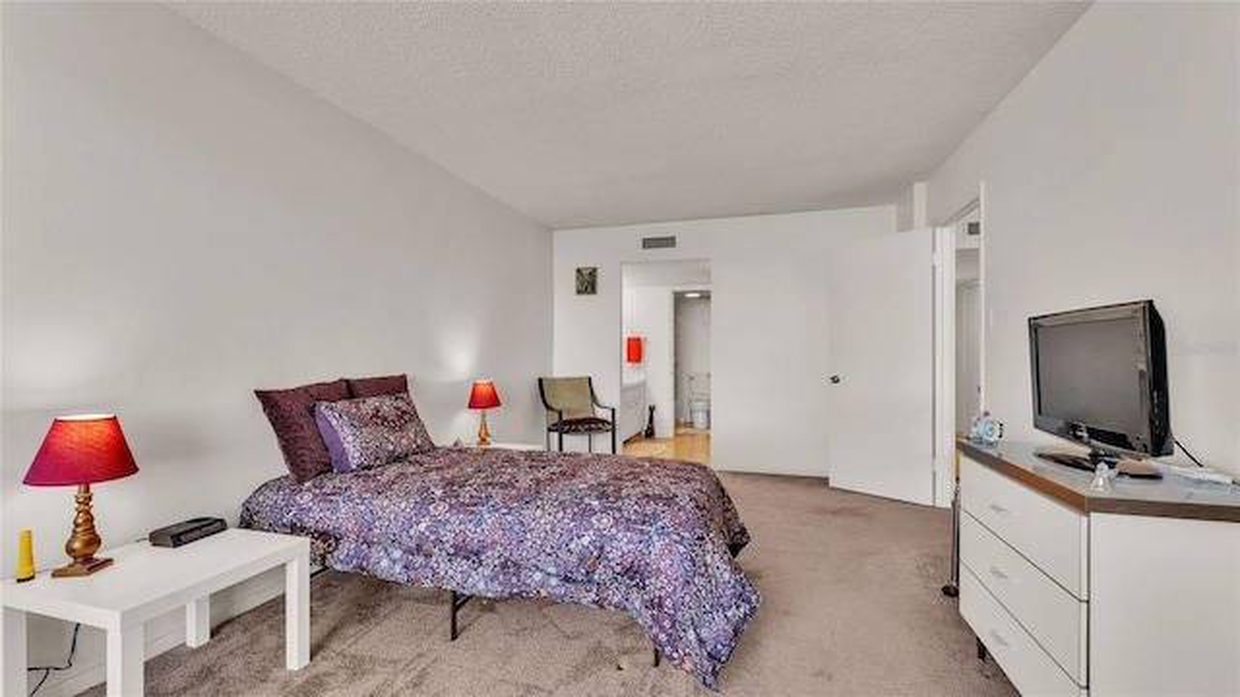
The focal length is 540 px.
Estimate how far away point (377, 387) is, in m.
3.165
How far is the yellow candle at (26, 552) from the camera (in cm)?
170.3
